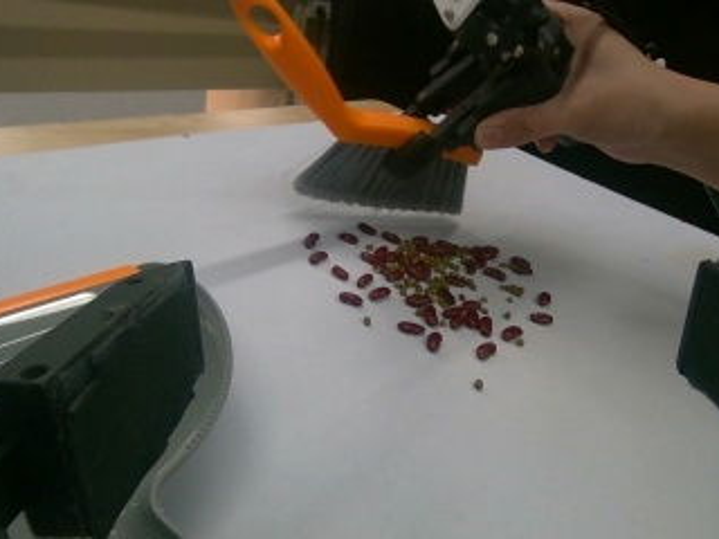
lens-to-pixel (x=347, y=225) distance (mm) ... 374
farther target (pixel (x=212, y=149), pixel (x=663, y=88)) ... pixel (x=212, y=149)
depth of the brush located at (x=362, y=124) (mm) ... 316
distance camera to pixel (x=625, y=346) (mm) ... 312
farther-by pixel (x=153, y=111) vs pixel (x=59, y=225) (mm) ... 1319
